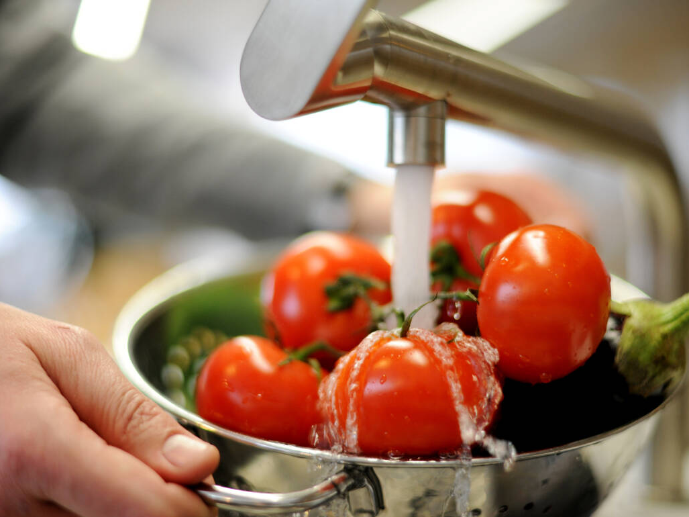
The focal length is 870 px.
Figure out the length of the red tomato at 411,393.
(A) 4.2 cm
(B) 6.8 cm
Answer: B
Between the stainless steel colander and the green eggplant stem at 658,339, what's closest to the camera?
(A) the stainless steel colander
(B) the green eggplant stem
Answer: A
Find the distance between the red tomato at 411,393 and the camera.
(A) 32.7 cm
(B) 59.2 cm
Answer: A
